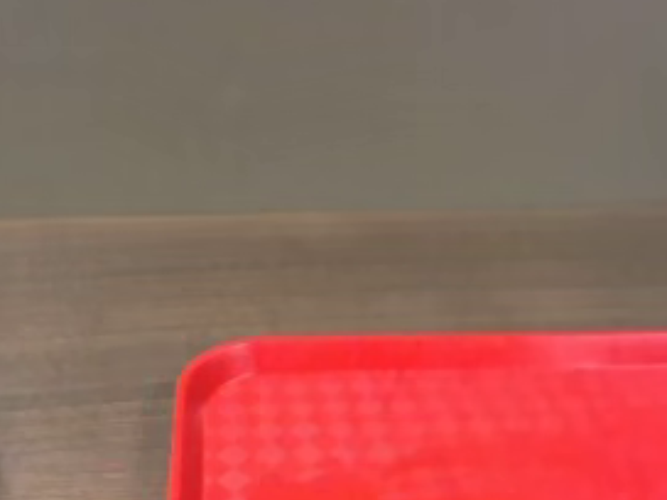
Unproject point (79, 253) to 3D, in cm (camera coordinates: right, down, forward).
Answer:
(-18.0, 0.3, 55.0)

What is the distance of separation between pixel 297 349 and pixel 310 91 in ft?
0.787

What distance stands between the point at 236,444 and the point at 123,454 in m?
0.053

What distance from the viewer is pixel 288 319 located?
484mm

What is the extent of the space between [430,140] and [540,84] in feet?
0.300

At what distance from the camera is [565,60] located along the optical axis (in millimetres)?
624

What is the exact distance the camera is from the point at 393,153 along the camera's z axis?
2.075ft

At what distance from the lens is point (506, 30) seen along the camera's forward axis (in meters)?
0.605

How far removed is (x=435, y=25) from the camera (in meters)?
0.594

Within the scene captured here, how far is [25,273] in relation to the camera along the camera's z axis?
51.9cm

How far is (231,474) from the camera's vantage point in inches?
13.92

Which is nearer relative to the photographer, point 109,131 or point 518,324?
point 518,324

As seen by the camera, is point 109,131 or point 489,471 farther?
point 109,131

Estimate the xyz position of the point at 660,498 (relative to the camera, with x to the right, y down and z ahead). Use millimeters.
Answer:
(145, 111, 359)

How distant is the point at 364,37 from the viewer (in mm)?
588

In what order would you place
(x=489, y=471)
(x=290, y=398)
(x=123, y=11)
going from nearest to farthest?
(x=489, y=471) < (x=290, y=398) < (x=123, y=11)

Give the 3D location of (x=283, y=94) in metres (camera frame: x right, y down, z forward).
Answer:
(-0.039, -0.114, 0.596)

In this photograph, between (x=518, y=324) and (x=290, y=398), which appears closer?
(x=290, y=398)

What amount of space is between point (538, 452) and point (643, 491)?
0.048 m

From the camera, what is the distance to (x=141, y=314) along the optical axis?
480 mm

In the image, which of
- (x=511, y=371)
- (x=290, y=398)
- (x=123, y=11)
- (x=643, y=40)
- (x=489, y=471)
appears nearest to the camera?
(x=489, y=471)

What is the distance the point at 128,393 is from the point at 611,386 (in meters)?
0.257

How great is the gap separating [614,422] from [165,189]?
0.365m
